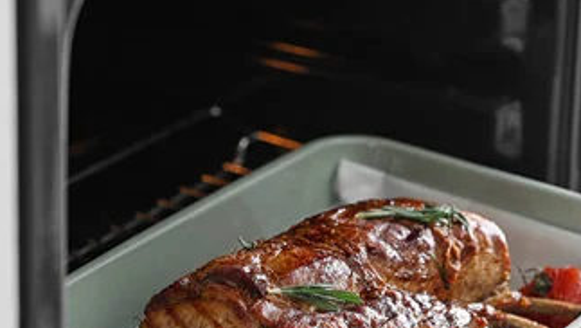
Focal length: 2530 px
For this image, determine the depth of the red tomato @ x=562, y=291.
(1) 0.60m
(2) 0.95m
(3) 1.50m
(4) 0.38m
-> 3
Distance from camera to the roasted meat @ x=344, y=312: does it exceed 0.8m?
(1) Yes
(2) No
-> 1
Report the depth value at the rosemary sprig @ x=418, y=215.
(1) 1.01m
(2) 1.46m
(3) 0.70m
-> 2
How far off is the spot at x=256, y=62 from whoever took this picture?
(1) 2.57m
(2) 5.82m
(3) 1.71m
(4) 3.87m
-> 3
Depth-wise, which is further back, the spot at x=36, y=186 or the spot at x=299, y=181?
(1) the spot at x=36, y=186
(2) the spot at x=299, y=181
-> 2
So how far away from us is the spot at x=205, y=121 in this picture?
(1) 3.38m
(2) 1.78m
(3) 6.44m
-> 2
